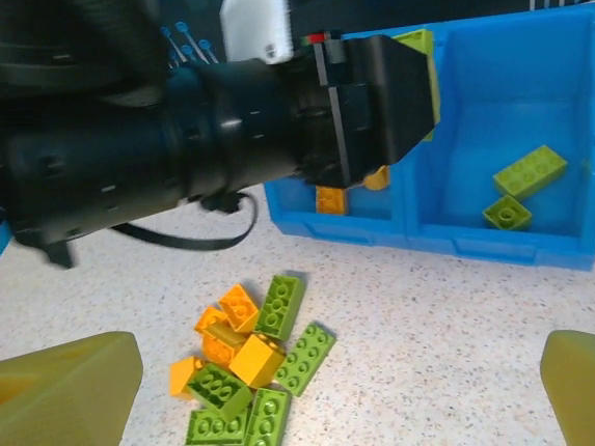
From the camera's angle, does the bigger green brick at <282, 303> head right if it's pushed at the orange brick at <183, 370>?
no
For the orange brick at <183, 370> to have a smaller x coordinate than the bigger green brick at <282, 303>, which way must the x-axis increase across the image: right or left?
right
